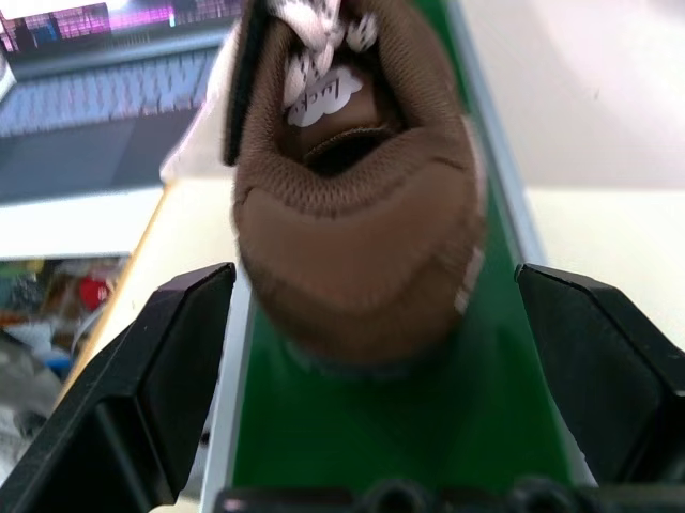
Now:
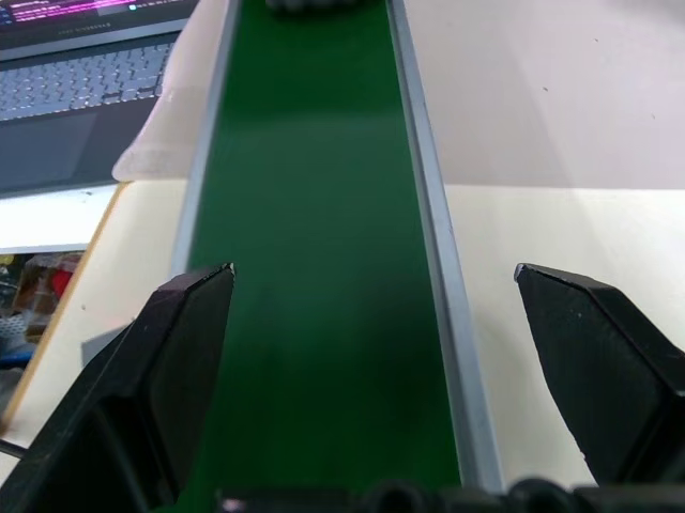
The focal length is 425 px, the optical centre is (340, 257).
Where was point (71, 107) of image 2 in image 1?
[110, 117]
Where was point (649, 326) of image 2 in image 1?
on the gripper
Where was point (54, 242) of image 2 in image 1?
[92, 246]
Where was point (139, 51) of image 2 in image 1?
[177, 65]
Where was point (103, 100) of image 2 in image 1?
[142, 111]
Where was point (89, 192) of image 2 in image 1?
[127, 199]
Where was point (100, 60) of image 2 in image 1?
[138, 74]
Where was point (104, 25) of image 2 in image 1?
[143, 39]
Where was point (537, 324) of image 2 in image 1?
on the gripper
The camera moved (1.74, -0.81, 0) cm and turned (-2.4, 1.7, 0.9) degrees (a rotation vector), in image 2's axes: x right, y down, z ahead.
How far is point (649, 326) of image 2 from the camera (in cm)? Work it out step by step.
Match in image 1: it moves with the camera, so can't triangulate
Depth ≈ 7.0 cm
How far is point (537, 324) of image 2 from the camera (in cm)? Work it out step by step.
Match in image 1: it moves with the camera, so can't triangulate
Depth ≈ 9.8 cm
